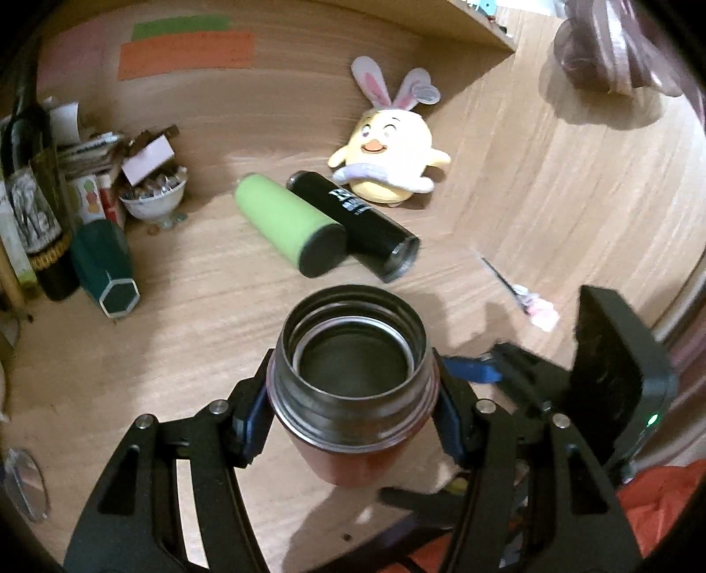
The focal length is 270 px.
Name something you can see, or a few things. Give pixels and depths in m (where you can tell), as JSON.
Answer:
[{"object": "black bottle", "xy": [353, 224], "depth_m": 0.305}, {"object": "white bowl", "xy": [153, 202], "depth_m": 0.268}, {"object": "green bottle", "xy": [287, 224], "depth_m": 0.272}, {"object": "red cup", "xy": [353, 397]}]

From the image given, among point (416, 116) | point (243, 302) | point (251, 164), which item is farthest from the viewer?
point (251, 164)

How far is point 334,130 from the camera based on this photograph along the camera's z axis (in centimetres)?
46.1

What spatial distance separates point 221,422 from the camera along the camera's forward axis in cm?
6.8

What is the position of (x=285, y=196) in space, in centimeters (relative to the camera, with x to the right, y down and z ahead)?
(-7.8, -10.4, 29.9)

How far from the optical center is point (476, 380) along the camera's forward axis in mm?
177

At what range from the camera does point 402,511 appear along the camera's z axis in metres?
0.139

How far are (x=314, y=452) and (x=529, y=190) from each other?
0.421 metres

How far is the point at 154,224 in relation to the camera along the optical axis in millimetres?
299

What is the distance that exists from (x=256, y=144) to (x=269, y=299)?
11.87 inches

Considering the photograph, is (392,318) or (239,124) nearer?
(392,318)

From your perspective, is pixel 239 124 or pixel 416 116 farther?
pixel 416 116

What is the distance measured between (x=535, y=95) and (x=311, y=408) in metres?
0.461

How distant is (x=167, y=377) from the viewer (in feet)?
0.570

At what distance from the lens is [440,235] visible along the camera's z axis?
448mm

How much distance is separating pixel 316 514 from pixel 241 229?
0.330 meters

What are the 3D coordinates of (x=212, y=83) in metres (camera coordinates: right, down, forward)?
(-0.210, -0.303, 0.280)

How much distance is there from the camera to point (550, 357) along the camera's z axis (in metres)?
0.286
